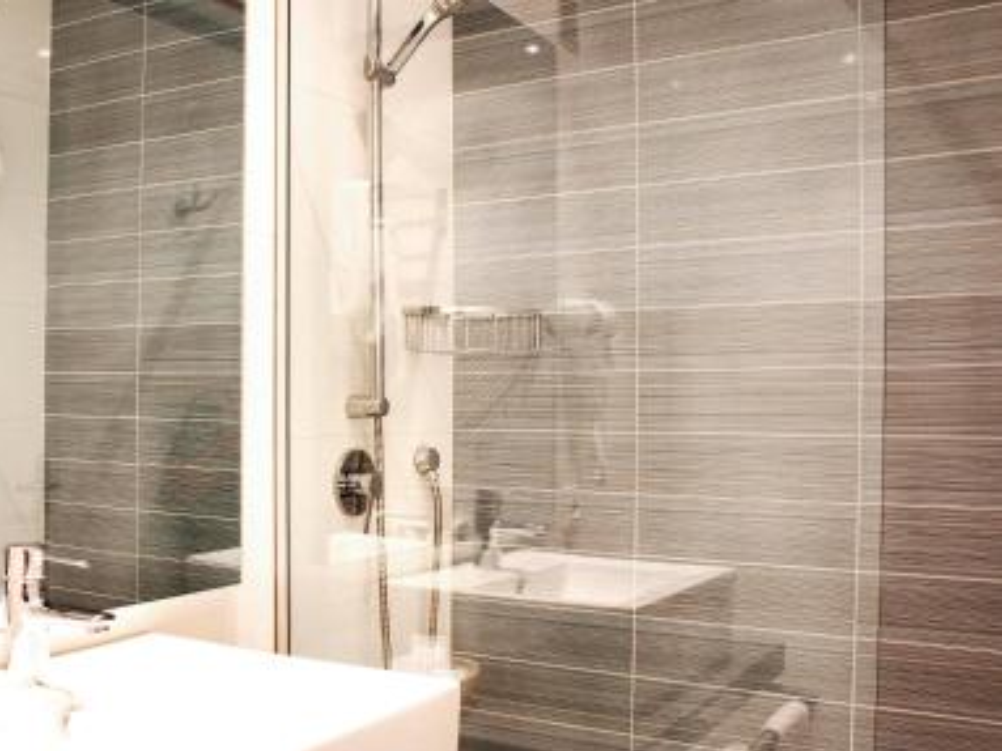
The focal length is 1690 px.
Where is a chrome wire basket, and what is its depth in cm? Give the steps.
Location: (472, 331)
Edge pixels: (404, 325), (542, 333)
Apparent span = √((542 − 404)² + (333 − 325)²) = 138 px
Real span ≈ 23.0 cm
Distance = focal length × real span ÷ apparent span = 1690 × 23.0 ÷ 138 = 281.7 cm
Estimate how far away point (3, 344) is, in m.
2.599
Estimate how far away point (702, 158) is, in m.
2.617
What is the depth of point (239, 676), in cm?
254.7
